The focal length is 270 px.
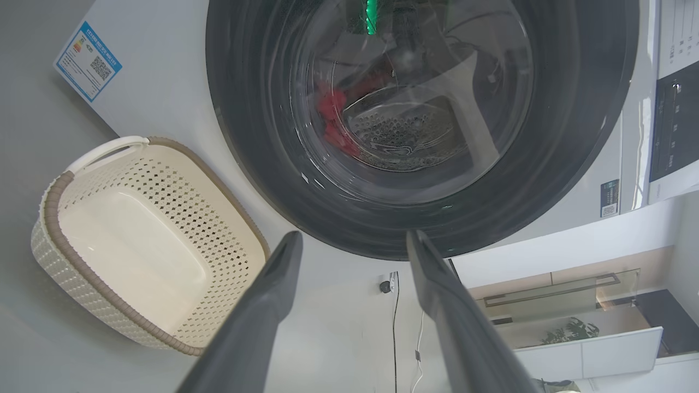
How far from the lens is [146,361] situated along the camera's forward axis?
382 mm

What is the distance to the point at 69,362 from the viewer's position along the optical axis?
30.1cm

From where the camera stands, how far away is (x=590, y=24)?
8.14 inches

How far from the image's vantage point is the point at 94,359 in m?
0.326

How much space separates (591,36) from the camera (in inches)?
8.30
